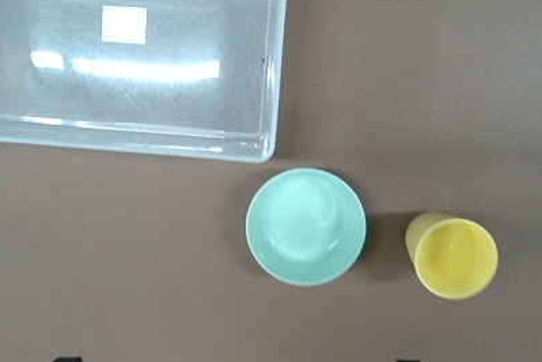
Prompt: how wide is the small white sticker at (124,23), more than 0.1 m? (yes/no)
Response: no

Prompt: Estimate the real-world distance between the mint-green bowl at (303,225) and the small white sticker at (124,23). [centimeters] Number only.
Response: 28.0

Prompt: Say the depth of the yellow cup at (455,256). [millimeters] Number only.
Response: 543

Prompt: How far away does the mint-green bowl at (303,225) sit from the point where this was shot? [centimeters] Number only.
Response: 56.9

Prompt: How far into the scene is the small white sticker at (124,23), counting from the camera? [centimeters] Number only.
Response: 53.7

